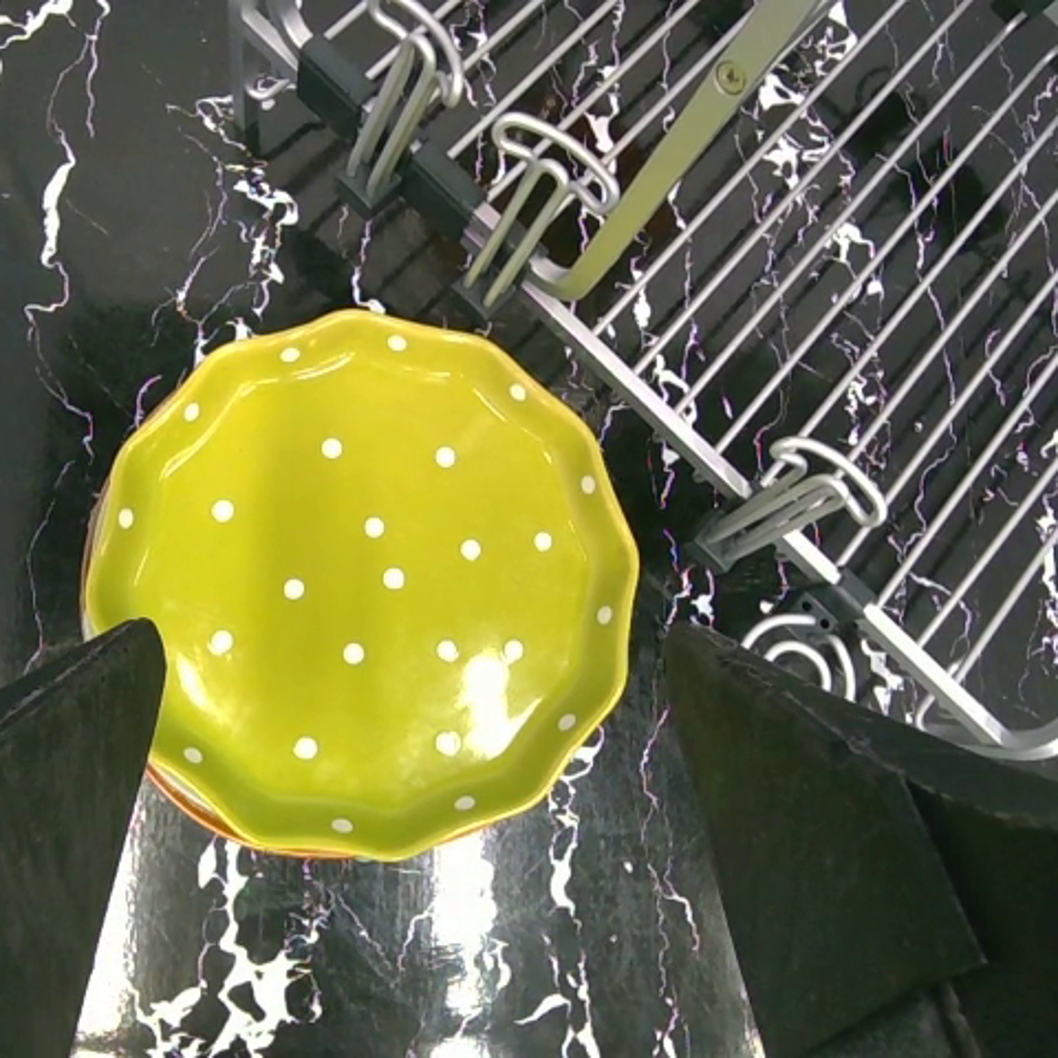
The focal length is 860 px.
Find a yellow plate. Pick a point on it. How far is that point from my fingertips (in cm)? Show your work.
Where the fingertips would meet: pixel (419, 648), depth ≈ 14.9 cm
Yellow plate: pixel (366, 530), depth ≈ 32.2 cm
Ahead = object depth − fingertip depth = 32.2 − 14.9 = 17.3 cm
Right of the fingertips ≈ -2.2 cm
Down from the fingertips ≈ -2.2 cm
Total distance = √(ahead² + right² + down²) = √(17.3² + (-2.2)² + (-2.2)²) = 17.6 cm
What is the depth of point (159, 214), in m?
0.376
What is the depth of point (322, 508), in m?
0.320
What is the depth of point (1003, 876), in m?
0.065
